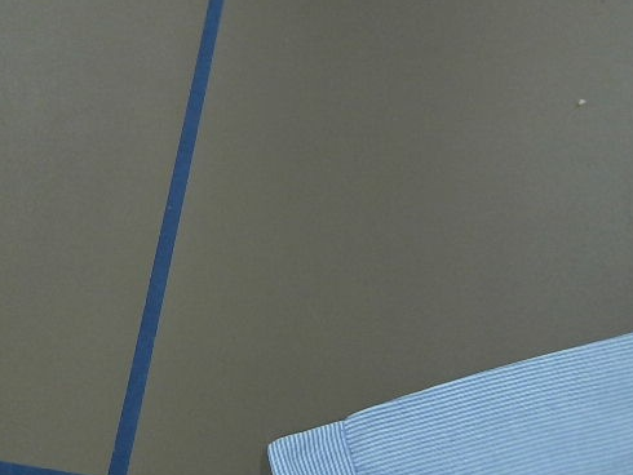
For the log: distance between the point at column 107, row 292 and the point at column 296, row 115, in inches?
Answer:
6.5 inches
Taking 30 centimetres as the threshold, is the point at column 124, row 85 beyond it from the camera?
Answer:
Yes.
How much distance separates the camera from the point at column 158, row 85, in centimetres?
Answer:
About 39.6 centimetres from the camera.
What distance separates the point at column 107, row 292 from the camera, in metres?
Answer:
It's roughly 0.348 metres from the lens.
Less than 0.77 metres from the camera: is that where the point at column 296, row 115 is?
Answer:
Yes.
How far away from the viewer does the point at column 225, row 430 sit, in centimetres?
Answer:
It's about 32.6 centimetres away.
